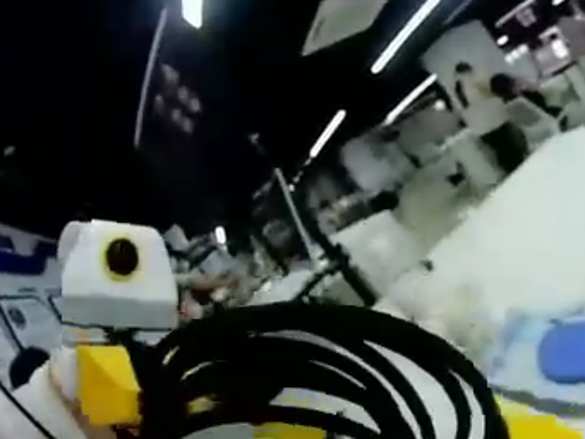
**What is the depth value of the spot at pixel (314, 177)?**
Approximately 18.0 ft

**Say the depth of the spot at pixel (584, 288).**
Approximately 1.0 ft

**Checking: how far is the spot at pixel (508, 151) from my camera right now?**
Approximately 9.5 ft

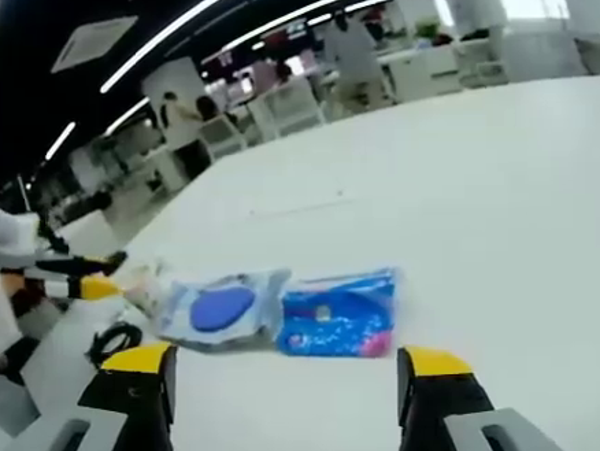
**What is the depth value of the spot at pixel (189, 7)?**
Approximately 9.6 ft

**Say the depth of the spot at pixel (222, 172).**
Approximately 3.5 ft

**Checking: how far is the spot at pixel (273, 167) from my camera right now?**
Approximately 2.8 ft

